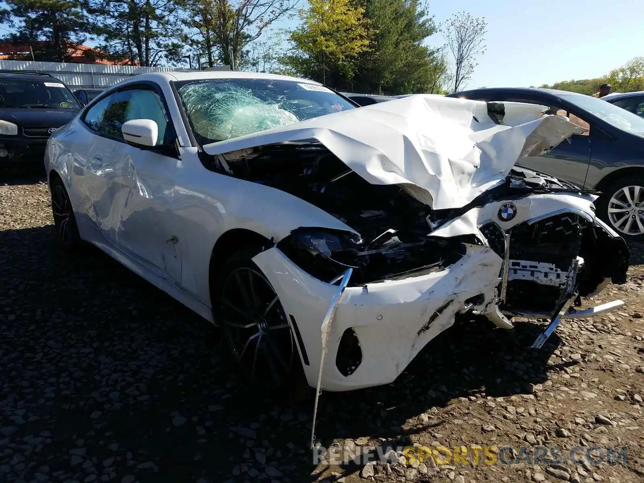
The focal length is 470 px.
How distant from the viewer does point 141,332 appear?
314cm

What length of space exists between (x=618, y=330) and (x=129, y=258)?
353 cm

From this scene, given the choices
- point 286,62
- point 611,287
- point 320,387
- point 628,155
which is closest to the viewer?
point 320,387

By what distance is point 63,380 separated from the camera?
8.56 feet

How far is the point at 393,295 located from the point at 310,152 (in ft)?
4.06

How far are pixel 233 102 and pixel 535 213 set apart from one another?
6.73ft

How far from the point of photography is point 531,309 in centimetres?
257

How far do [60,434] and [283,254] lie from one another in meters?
1.34

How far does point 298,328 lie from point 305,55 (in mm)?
30400

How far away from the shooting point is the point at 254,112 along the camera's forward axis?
3.21m

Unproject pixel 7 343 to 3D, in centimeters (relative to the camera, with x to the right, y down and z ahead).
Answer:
(-202, 66, 300)

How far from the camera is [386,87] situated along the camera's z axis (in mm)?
33469

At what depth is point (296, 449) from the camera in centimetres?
206

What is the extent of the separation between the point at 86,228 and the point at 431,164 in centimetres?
324

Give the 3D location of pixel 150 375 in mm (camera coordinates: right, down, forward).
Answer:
(-974, 762, 2645)

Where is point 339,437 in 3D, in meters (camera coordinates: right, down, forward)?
(0.08, 0.90, 2.13)

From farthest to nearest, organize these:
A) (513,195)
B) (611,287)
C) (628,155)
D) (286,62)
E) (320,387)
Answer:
1. (286,62)
2. (628,155)
3. (611,287)
4. (513,195)
5. (320,387)

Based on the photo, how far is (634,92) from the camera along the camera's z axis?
7.20m

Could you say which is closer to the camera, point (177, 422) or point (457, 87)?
point (177, 422)

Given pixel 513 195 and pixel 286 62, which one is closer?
pixel 513 195

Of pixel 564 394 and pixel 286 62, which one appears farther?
pixel 286 62

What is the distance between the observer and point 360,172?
6.77ft

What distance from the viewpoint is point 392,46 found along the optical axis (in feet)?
104
